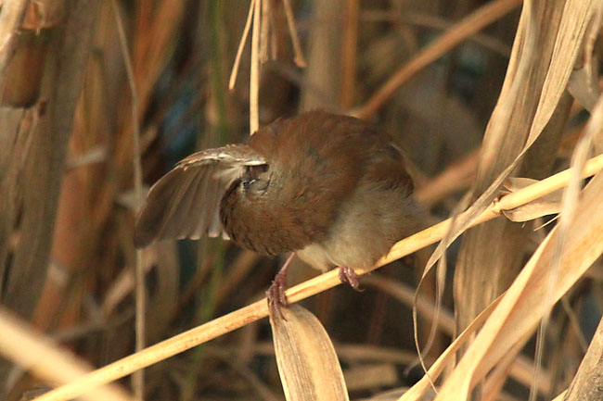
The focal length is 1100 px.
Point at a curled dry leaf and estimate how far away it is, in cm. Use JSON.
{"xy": [533, 206], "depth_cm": 29.5}
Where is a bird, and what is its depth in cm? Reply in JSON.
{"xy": [292, 195], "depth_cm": 35.8}
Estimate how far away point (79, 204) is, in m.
0.472
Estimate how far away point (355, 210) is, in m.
0.380
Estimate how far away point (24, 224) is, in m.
0.346
